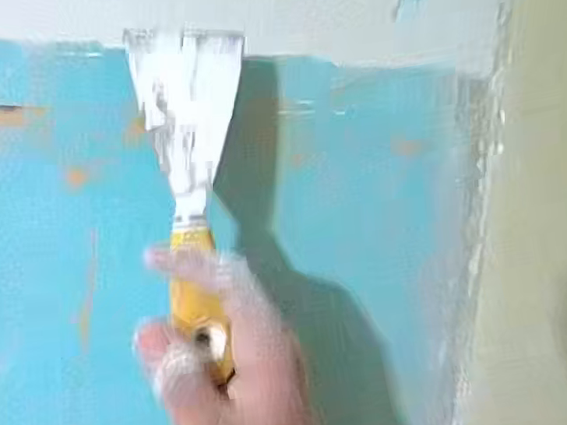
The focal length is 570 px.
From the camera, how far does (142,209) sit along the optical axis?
289mm

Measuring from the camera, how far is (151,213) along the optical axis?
0.952ft

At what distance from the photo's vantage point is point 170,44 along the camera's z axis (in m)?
0.274

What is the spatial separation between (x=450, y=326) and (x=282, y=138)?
212mm

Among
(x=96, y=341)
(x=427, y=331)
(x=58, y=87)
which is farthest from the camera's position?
(x=427, y=331)

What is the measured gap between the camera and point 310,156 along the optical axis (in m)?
0.349

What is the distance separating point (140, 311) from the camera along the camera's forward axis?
0.988 ft

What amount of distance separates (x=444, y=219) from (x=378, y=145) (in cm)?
8.2

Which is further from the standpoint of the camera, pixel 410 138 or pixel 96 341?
pixel 410 138

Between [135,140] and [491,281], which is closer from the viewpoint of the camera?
[135,140]

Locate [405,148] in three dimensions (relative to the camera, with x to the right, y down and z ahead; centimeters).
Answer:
(8.2, -4.3, 38.2)

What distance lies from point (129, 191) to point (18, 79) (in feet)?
0.234

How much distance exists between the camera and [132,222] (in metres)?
0.289

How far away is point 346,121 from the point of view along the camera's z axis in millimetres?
353

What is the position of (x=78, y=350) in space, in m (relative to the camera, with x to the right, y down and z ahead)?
(-0.106, 0.072, 0.293)

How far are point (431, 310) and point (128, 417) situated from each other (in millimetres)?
226

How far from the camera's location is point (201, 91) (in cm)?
27.5

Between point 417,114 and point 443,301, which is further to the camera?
point 443,301

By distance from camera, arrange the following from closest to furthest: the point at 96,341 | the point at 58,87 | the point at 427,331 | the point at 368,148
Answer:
1. the point at 58,87
2. the point at 96,341
3. the point at 368,148
4. the point at 427,331

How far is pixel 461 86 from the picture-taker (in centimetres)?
38.8

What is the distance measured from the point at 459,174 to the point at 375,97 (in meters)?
0.092

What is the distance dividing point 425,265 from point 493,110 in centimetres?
12.0

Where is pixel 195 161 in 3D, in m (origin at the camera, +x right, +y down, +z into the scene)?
(-0.042, -0.025, 0.273)
